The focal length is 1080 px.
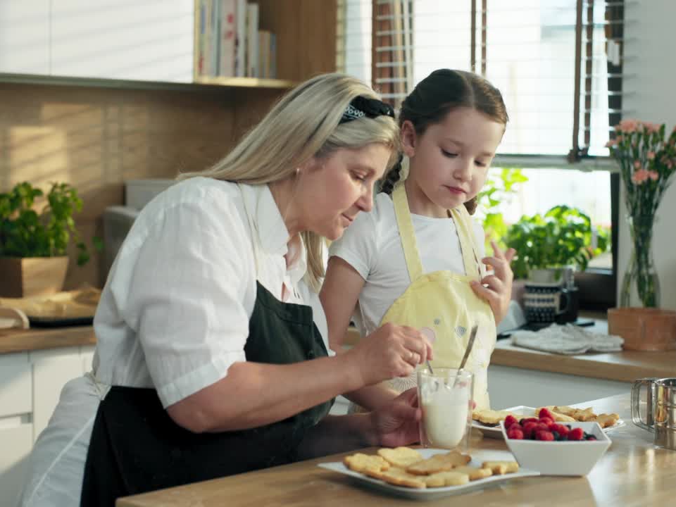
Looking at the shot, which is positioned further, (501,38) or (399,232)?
(501,38)

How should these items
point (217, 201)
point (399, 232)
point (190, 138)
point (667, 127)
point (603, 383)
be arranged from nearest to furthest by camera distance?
1. point (217, 201)
2. point (399, 232)
3. point (603, 383)
4. point (667, 127)
5. point (190, 138)

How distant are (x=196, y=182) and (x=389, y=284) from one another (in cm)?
59

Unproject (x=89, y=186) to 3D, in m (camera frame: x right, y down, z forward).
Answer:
(-0.87, -0.23, 3.77)

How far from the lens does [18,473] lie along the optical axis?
9.34ft

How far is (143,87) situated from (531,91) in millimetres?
1390

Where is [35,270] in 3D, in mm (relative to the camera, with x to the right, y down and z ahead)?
(-951, 54, 3418)

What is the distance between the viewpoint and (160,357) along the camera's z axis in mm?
1430

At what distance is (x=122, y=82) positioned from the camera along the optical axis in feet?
12.4

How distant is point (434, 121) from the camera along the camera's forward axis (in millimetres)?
2034

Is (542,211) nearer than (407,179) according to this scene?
No

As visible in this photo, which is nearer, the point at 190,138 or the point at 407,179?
the point at 407,179

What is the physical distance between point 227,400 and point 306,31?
2637 mm

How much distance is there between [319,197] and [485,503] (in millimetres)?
573

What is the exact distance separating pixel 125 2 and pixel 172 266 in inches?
82.6

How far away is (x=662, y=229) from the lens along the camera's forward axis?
3.21 m

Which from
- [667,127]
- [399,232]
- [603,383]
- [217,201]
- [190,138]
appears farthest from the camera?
[190,138]

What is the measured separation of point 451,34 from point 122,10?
1.08m

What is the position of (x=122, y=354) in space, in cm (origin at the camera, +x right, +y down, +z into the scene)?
(-32, 15, 159)

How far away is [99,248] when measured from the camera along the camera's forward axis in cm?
370

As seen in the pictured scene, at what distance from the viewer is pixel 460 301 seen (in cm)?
201

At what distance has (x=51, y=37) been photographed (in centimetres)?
321

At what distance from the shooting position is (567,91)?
342 cm
